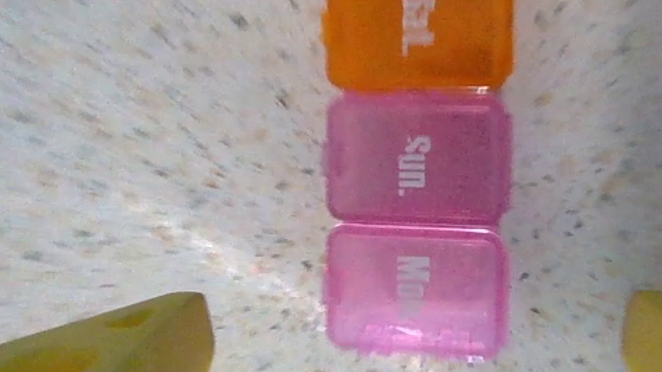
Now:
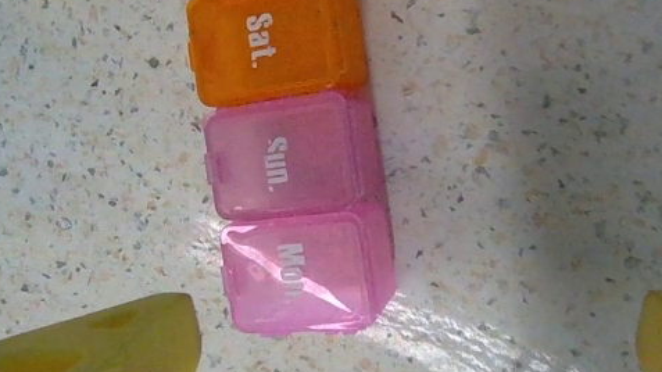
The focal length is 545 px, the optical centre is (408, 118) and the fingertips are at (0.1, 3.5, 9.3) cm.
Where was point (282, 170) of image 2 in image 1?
[419, 173]
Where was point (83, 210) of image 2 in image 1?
[122, 175]
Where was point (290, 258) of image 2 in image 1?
[412, 272]
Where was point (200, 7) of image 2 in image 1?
out of view
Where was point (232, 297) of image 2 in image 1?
[331, 306]
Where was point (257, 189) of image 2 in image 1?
[383, 190]
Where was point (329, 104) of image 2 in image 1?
[487, 109]
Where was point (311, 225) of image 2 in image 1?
[443, 239]
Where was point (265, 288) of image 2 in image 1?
[373, 299]
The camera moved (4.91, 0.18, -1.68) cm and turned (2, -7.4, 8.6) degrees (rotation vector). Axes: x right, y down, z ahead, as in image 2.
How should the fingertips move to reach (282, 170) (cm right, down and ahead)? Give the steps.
Same point in image 1: (419, 173)
Lens distortion: small
With the camera's turn undone = (419, 173) rotated by (-2, 7.4, -8.6) degrees = (500, 185)
Shift in x = 500 - 282 = 218 px
Pixels from centre = 500 - 408 = 92 px
Depth = (focal length · move right - pixels from centre · move ahead) / shift = (545 · 4.91 - 92 · (-1.68)) / 218 = (2675.95 - (-154.56)) / 218 = 2830.51 / 218 = 13.0 cm
Right of the camera = (x - centre x) · depth / focal length = (282 - 408) · 13.0 / 545 = -3.0 cm
Down from the camera = (y - centre y) · depth / focal length = (170 - 118) · 13.0 / 545 = 1.2 cm
Offset = (right, down, depth) - fingertips = (-3.0, 1.2, 13.0) - (0.1, 3.5, 9.3) = (-3.1, -2.3, 3.7) cm
Would closing now pinch that exact spot? no
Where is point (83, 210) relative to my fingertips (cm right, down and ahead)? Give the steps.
Same point in image 1: (122, 175)
Lens distortion: small
With the camera's turn undone = (122, 175) rotated by (-2, 7.4, -8.6) degrees = (217, 226)
Shift in x = 217 - 83 = 134 px
Pixels from centre = 217 - 408 = -191 px
Depth = (focal length · move right - pixels from centre · move ahead) / shift = (545 · 4.91 - (-191) · (-1.68)) / 134 = (2675.95 - 320.88) / 134 = 2355.07 / 134 = 17.6 cm
Right of the camera = (x - centre x) · depth / focal length = (83 - 408) · 17.6 / 545 = -10.5 cm
Down from the camera = (y - centre y) · depth / focal length = (210 - 118) · 17.6 / 545 = 3.0 cm
Offset = (right, down, depth) - fingertips = (-10.5, 3.0, 17.6) - (0.1, 3.5, 9.3) = (-10.6, -0.5, 8.3) cm
Would closing now pinch that exact spot? no
